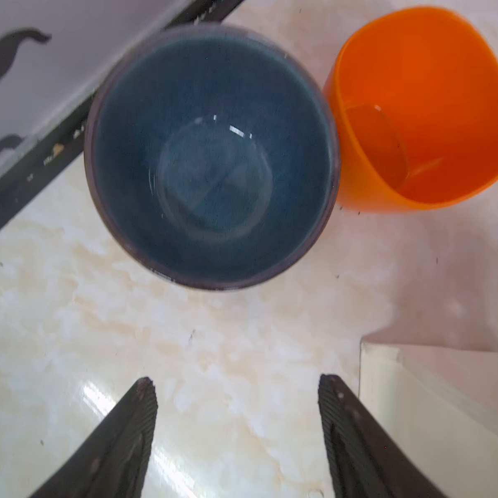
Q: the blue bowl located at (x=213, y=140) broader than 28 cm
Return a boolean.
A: false
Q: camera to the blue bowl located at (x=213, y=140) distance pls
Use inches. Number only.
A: 8.2
